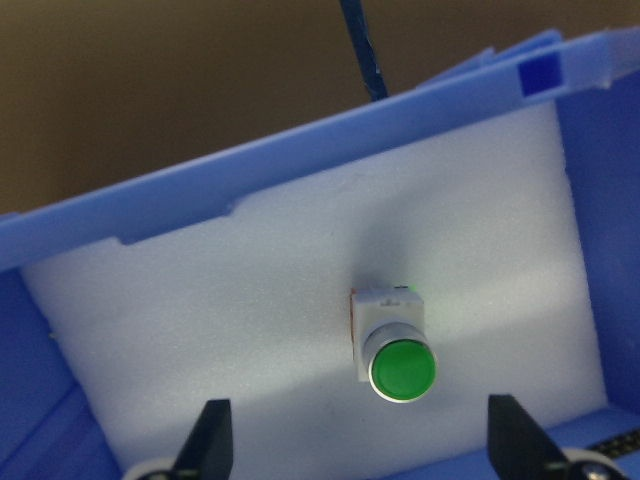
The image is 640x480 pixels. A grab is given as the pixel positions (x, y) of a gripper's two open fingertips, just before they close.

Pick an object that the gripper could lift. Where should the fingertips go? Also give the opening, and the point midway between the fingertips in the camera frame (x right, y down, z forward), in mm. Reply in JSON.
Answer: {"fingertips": [[332, 337], [442, 333]], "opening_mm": 58, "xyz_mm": [34, 50, 243]}

